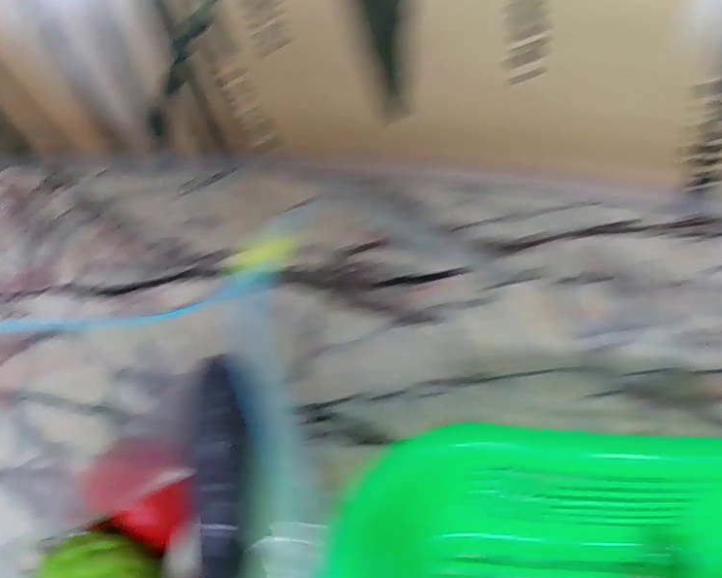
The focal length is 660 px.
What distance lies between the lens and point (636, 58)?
0.413 meters

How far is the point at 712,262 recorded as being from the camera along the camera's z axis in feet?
1.478

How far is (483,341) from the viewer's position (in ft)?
1.456

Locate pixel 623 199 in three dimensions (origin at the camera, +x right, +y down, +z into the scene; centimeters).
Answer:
(21.4, -7.2, 49.3)

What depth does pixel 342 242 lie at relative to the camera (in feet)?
1.648

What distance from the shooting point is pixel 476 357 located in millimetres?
438

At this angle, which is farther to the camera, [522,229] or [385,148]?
[385,148]

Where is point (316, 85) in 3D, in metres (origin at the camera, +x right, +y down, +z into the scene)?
(-0.033, -0.161, 0.503)

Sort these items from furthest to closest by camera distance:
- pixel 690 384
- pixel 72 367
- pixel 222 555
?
pixel 72 367 → pixel 690 384 → pixel 222 555

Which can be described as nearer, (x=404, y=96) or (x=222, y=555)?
(x=222, y=555)

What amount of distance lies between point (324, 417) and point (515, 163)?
0.261 m

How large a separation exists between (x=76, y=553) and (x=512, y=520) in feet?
0.815

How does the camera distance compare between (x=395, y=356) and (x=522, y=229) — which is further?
(x=522, y=229)

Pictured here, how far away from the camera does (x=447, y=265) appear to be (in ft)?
1.574

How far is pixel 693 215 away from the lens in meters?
0.476

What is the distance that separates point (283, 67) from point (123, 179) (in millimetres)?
193

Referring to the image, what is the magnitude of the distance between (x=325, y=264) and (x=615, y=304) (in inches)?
8.61

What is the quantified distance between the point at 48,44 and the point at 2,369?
0.948 feet

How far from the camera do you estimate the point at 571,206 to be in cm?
49.4

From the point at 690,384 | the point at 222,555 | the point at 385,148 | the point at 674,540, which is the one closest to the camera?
the point at 222,555

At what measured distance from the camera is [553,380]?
1.382 ft

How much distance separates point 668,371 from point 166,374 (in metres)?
0.358

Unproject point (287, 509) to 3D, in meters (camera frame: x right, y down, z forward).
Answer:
(-0.045, 0.139, 0.396)
